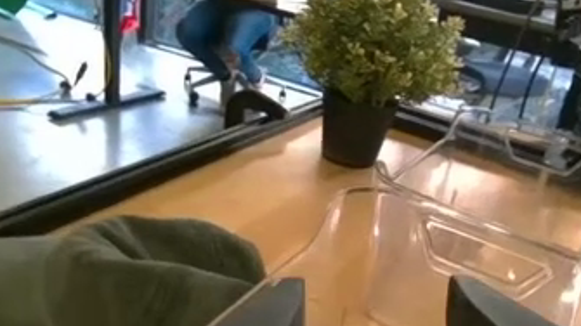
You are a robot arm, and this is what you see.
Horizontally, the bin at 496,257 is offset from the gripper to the right.
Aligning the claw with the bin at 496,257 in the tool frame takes 3.5 inches to the right and 3.3 inches down.
